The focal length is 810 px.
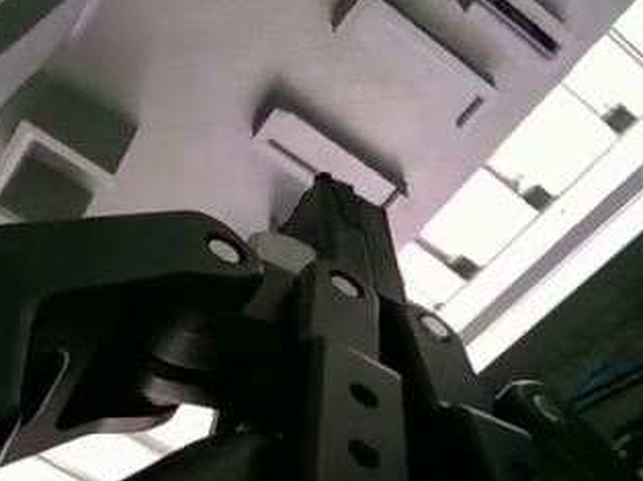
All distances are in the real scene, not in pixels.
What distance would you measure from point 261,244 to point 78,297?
44 mm

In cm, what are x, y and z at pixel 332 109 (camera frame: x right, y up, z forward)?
(0.4, 4.5, 28.5)

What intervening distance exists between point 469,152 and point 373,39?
5.7 centimetres

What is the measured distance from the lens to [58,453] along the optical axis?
0.374 meters

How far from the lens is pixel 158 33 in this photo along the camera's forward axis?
0.892ft

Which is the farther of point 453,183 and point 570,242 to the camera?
point 570,242

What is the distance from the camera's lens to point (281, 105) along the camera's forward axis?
0.931 feet

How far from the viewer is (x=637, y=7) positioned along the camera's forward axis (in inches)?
10.91

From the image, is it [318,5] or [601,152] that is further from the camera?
[601,152]

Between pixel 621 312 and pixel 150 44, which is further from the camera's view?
pixel 621 312

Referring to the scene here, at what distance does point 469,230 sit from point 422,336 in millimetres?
202

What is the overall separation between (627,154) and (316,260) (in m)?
0.216

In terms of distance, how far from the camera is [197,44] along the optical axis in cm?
27.4

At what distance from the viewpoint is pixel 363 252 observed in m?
0.139

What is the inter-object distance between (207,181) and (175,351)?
0.195m

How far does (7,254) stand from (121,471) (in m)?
0.314

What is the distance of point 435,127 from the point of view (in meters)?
0.289

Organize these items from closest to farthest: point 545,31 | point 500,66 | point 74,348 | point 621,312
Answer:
1. point 74,348
2. point 545,31
3. point 500,66
4. point 621,312

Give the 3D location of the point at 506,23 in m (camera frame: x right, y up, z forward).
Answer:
(0.056, 0.065, 0.251)

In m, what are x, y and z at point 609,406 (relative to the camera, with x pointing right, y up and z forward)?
(0.485, -0.281, 1.377)

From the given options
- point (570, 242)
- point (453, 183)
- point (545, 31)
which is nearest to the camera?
point (545, 31)

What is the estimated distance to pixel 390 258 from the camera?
0.143 metres

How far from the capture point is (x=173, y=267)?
103 millimetres
